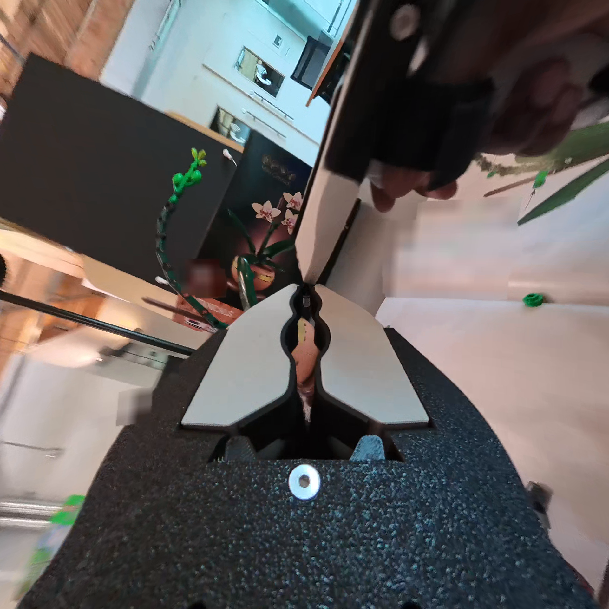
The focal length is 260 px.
(1) Which of the spot at pixel (607, 373) and the spot at pixel (224, 49) is the camera farther from?
Solution: spot at pixel (224, 49)
(2) Which is farther out, the spot at pixel (262, 266) or the spot at pixel (505, 125)?
Solution: spot at pixel (262, 266)
(3) camera to the spot at pixel (508, 160) distance pls
In cm, please. Leave out the unit.
Solution: 18.9
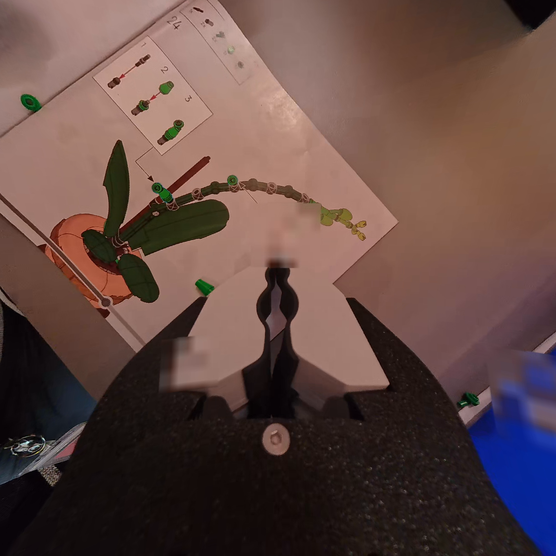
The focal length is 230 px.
(4) Which of the spot at pixel (312, 328) and the spot at pixel (15, 285) is the camera farther from?
Solution: spot at pixel (15, 285)
(5) camera to the spot at pixel (524, 26) distance pls
In cm, please. Leave out the unit.
Solution: 16.3
